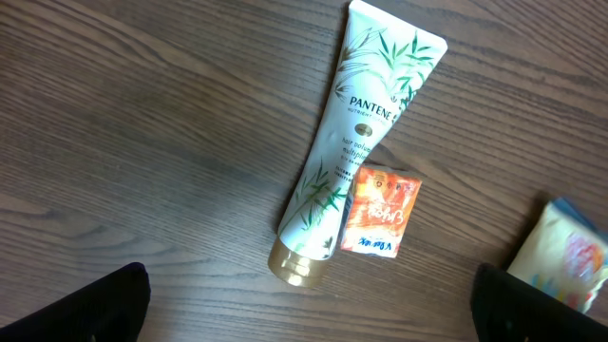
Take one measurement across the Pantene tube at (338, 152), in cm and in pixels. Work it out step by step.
Real size ≈ 20.9 cm
Endpoints: (280, 278), (401, 19)
Size in pixels = √((401 - 280)² + (278 - 19)²) = 286 px
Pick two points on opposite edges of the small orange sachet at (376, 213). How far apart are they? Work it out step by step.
Real size ≈ 7.4 cm
Endpoints: (363, 253), (391, 170)
Size in pixels = √((391 - 363)² + (253 - 170)²) = 88 px
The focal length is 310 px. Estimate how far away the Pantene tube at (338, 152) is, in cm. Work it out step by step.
Depth = focal length · real size / size in pixels = 310 · 20.9 / 286 = 22.7 cm
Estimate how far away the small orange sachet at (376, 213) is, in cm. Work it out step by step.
Depth = focal length · real size / size in pixels = 310 · 7.4 / 88 = 26.1 cm
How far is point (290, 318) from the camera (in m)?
0.315
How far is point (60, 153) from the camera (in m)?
0.240
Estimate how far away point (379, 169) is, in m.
0.249
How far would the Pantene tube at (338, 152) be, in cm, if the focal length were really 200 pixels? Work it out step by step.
Depth = focal length · real size / size in pixels = 200 · 20.9 / 286 = 14.6 cm
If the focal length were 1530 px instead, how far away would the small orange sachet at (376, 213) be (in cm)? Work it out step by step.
Depth = focal length · real size / size in pixels = 1530 · 7.4 / 88 = 128.7 cm
